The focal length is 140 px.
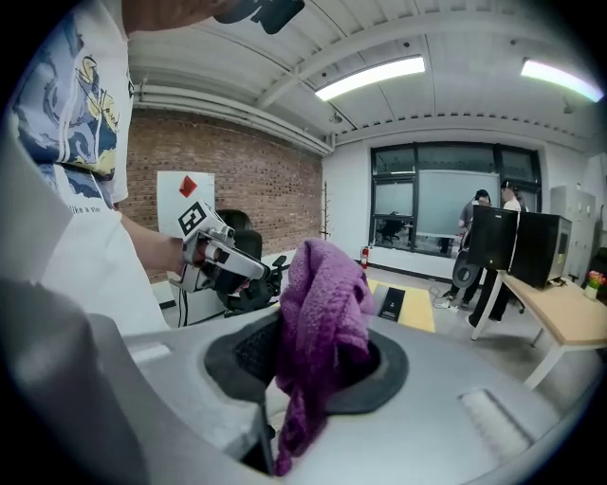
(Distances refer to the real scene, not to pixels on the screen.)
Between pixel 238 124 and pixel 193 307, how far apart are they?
230.4cm

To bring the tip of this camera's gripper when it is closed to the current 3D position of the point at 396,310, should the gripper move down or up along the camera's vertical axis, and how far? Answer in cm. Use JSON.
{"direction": "down", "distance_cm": 15.5}

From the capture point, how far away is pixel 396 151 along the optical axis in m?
2.281

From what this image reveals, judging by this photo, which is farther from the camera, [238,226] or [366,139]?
[366,139]

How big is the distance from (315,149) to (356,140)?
850mm

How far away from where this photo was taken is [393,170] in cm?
241.5

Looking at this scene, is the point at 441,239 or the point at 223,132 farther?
the point at 441,239

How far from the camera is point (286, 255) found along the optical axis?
258.4cm

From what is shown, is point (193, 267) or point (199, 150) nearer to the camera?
point (193, 267)

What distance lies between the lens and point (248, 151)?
1773 millimetres

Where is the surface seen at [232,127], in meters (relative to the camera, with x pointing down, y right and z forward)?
(-1.543, -1.032, 1.533)

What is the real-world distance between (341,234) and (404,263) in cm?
133.7

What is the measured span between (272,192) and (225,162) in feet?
2.731

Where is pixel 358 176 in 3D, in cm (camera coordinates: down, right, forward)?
(-124.8, 96.1, 260.1)

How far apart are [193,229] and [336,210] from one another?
9.727 feet

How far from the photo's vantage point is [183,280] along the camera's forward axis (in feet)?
0.632

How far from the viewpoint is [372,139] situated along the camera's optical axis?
7.457 ft

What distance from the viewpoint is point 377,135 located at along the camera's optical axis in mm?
2146

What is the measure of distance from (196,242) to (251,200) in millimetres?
1956

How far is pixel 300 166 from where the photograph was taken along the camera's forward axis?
254.6cm

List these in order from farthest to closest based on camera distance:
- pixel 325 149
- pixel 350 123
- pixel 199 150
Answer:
pixel 325 149, pixel 350 123, pixel 199 150

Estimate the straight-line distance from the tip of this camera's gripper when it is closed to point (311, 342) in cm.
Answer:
4.0

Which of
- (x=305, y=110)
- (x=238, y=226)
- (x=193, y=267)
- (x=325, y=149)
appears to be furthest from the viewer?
(x=325, y=149)

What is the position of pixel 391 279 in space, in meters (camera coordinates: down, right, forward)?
(0.642, 1.340, 2.119)

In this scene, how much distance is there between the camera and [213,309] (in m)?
1.191

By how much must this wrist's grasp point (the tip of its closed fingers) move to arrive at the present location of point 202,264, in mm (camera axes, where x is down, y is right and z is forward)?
(-12, -170, 102)

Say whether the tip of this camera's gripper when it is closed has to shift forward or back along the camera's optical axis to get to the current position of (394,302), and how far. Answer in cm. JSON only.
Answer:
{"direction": "forward", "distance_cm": 29.4}
